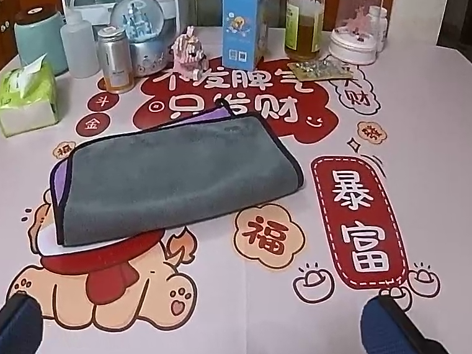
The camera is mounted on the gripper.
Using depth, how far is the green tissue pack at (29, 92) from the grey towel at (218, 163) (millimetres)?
334 mm
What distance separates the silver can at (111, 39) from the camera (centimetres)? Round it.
59 cm
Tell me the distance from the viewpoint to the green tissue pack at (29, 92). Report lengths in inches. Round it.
22 in
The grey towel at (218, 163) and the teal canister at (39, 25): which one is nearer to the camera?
the grey towel
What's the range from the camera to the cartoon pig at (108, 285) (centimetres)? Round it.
39 cm
